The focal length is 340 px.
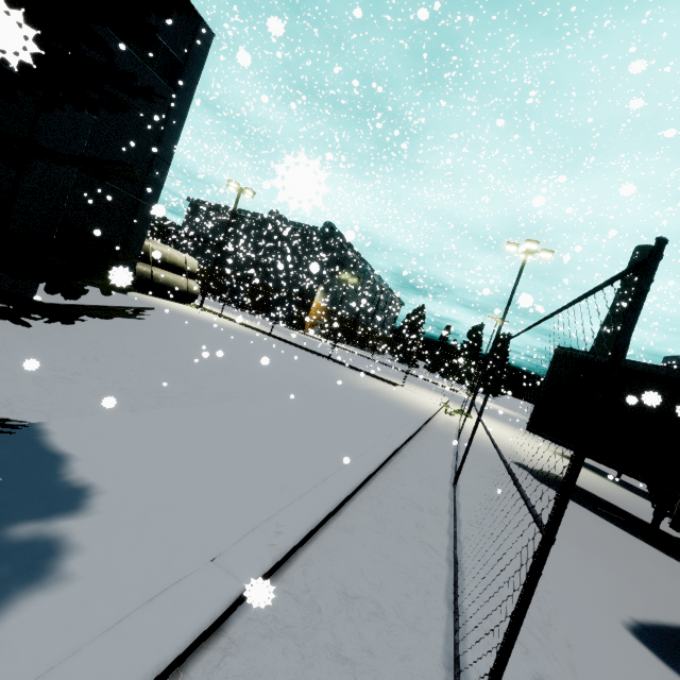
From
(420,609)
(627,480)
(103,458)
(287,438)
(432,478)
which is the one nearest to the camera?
(420,609)

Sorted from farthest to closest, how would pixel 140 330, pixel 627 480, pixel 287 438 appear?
pixel 627 480
pixel 140 330
pixel 287 438

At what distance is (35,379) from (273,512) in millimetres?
4045

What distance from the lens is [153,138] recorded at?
17797 mm

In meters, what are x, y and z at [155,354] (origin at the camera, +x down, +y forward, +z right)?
(0.36, 8.51, -4.61)

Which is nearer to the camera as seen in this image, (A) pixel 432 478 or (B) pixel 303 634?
(B) pixel 303 634

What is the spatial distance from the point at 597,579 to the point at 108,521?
653 centimetres

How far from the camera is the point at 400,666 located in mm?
2379

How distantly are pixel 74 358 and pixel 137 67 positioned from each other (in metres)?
17.3

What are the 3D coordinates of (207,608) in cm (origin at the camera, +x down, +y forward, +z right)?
(167, 211, -82)

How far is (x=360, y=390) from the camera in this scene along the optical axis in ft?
44.5

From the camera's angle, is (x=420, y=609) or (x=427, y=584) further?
(x=427, y=584)

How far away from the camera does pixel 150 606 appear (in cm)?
200

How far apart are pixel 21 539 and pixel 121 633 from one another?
986 mm

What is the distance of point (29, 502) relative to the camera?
8.09ft

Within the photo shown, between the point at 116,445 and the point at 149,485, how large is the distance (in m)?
0.79

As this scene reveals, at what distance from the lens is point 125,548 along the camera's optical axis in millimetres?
2367

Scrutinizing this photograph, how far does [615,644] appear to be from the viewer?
3699mm

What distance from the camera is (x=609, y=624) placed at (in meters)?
4.04

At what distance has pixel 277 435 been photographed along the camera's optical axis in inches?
218

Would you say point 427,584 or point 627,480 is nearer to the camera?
point 427,584

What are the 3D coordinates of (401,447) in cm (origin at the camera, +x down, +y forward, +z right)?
(249, 784, 141)

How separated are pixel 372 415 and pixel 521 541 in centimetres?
483
